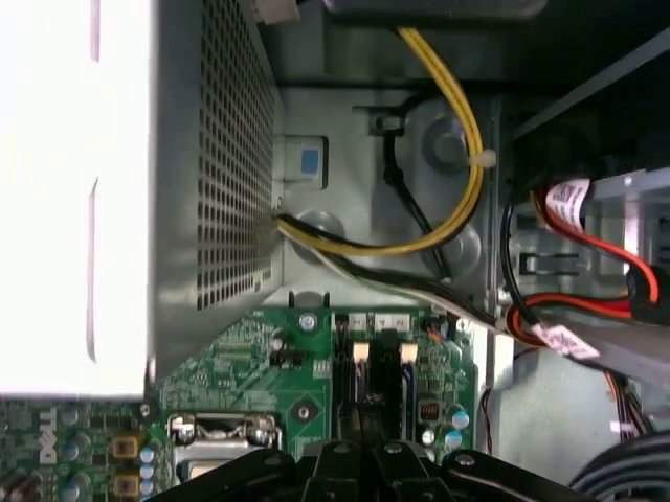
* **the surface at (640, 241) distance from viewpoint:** 201 millimeters
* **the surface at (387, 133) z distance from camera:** 204 millimeters
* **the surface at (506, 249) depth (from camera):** 142 millimeters
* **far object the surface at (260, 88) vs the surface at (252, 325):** the surface at (252, 325)
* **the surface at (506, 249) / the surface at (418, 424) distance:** 94 millimeters
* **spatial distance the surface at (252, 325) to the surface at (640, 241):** 193 millimeters
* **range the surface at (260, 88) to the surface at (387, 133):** 87 millimeters
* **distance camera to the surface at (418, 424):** 189 millimeters
